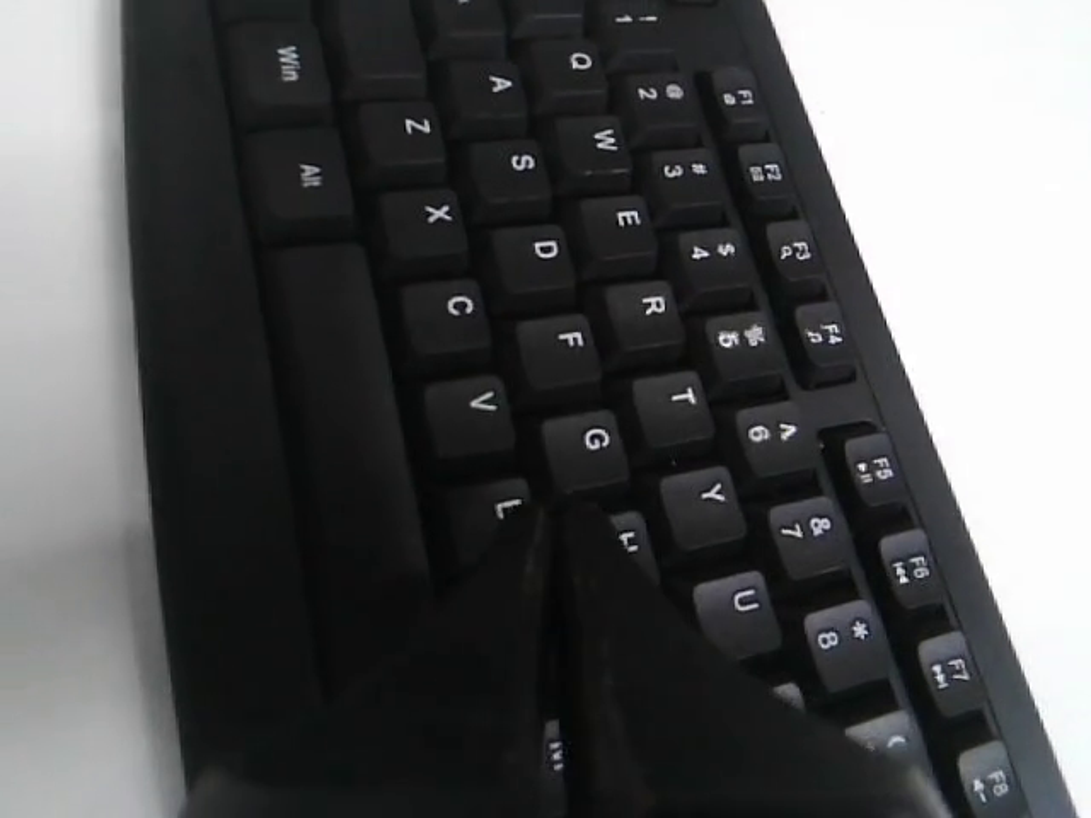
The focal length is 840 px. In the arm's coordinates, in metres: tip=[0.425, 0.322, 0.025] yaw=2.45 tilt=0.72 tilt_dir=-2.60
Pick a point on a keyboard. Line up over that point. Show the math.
Keyboard: at (479, 259)
Where the gripper would land: (520, 615)
Gap right in the image ~ -0.007 m
Gap up in the image ~ 0.064 m
Image right, in the arm's axes = (cos(yaw), sin(yaw)) = (cos(2.45), sin(2.45)) = (-0.770, 0.638)
Image up, in the arm's axes = (-sin(yaw), cos(yaw)) = (-0.638, -0.770)
Move = gap right * image right + gap up * image up = -0.007 * (-0.770, 0.638) + 0.064 * (-0.638, -0.770) = (-0.035, -0.054) m
New position = tip + move = (0.425, 0.322) + (-0.035, -0.054) = (0.390, 0.268) m
Length of the move = sqrt((-0.035)**2 + (-0.054)**2) = 0.064 m
Lined up to begin with (within 0.02 m)? 0.064 >= 0.02, so no
